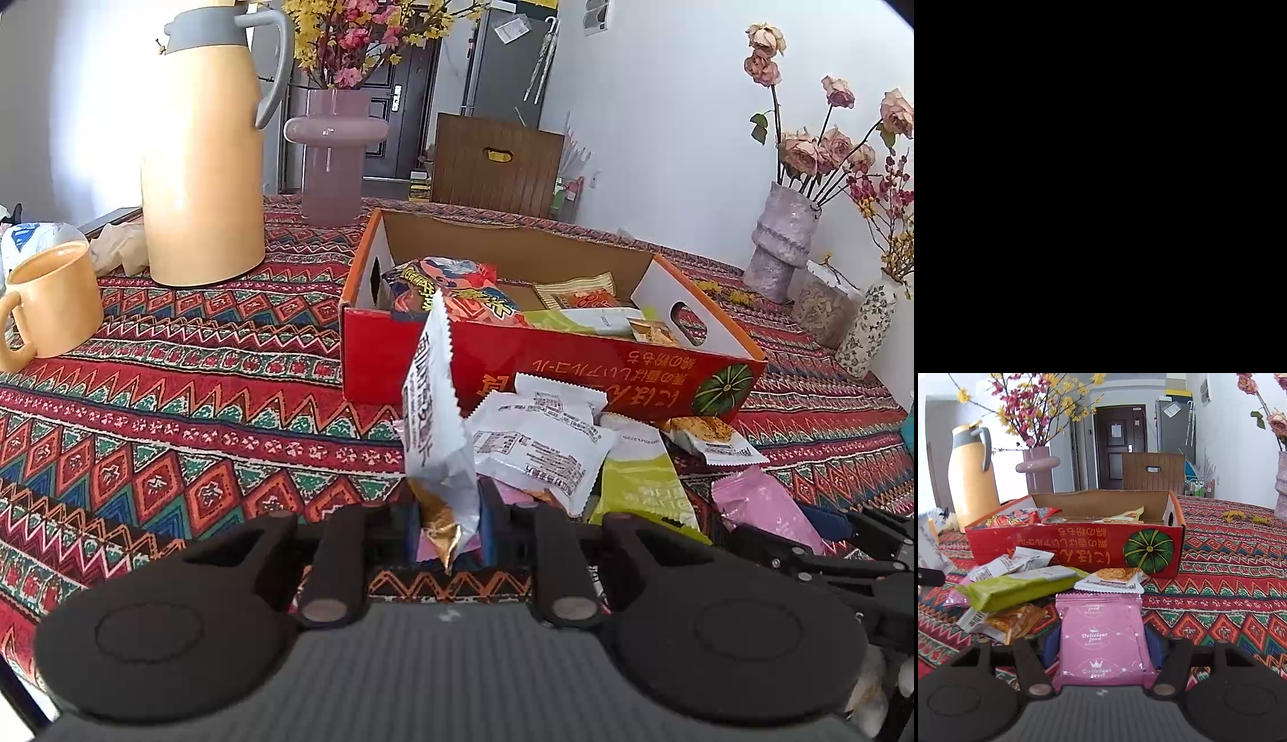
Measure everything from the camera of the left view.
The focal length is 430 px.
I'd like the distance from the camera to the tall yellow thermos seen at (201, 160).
about 0.311 m
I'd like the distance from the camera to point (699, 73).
about 0.987 m
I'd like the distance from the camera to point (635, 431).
about 0.253 m
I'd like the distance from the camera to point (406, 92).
about 3.918 m
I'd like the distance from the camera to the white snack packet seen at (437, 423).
about 0.109 m
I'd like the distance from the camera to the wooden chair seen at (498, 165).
about 1.199 m
